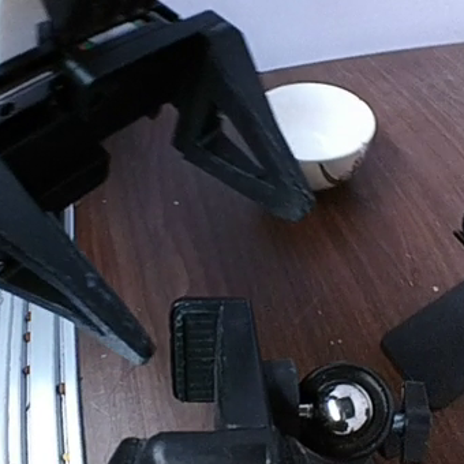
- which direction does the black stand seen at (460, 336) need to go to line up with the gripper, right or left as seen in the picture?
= left
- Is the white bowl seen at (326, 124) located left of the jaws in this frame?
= no
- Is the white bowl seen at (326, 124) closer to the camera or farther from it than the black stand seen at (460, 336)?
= farther
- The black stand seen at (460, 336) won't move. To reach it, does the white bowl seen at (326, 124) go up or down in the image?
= down
